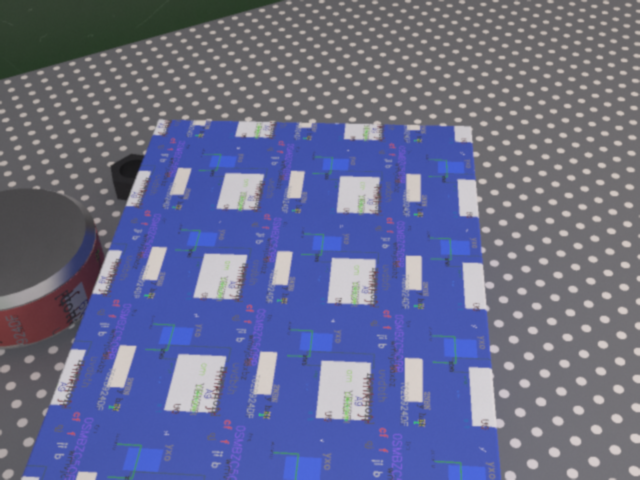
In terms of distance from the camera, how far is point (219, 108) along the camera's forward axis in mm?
533

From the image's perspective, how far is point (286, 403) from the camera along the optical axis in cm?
28.9

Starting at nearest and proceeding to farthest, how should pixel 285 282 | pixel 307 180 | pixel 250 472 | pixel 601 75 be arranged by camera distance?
pixel 250 472, pixel 285 282, pixel 307 180, pixel 601 75

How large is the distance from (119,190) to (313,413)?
8.98 inches

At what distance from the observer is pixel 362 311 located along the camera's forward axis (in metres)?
0.319

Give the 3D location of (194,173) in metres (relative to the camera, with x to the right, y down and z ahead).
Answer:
(-0.058, -0.031, 0.384)

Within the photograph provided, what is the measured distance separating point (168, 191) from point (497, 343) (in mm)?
168

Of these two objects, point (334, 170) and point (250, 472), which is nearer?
point (250, 472)

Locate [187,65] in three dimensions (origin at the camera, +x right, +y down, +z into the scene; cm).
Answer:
(-9.2, -12.1, 57.3)

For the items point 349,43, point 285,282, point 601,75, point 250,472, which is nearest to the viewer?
point 250,472

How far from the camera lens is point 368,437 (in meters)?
0.278

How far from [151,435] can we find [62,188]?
0.239 metres

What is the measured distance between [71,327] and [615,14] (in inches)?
17.52

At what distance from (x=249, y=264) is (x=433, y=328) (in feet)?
0.264

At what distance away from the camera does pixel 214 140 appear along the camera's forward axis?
1.321 ft

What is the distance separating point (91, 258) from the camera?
0.396 meters

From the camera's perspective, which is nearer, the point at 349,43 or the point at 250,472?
the point at 250,472

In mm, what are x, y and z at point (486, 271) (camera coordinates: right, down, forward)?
(85, 16, 420)

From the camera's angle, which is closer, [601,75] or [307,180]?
[307,180]

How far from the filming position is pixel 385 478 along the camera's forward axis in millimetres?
267

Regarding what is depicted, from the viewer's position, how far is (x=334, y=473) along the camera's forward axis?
26.9 centimetres

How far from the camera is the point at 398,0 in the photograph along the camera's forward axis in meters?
0.631

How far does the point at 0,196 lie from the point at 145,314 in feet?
0.481
